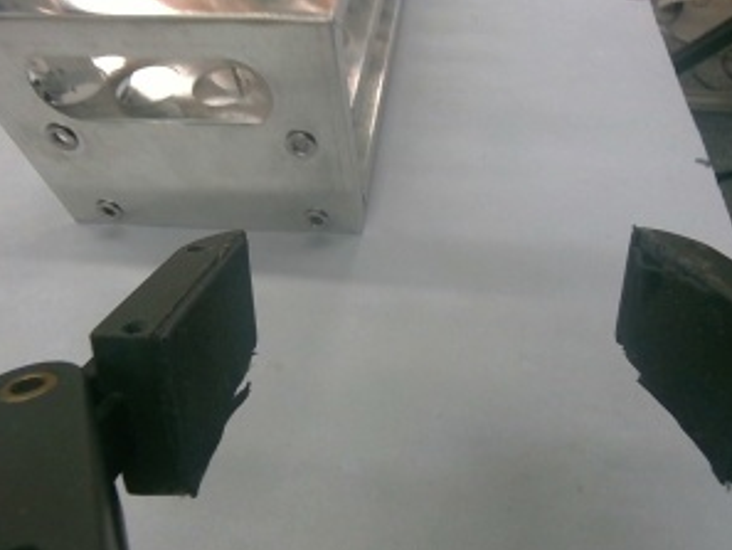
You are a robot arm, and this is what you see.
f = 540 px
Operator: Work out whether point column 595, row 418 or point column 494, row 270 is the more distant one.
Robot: point column 494, row 270
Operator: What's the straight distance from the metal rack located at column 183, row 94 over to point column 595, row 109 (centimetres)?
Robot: roughly 15.4 centimeters
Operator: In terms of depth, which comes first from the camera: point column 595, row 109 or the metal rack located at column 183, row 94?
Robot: the metal rack located at column 183, row 94
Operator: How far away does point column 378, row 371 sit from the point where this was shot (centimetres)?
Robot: roughly 14.7 centimeters
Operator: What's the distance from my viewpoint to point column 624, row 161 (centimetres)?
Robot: roughly 18.9 centimeters
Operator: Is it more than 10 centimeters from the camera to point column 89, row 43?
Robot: yes
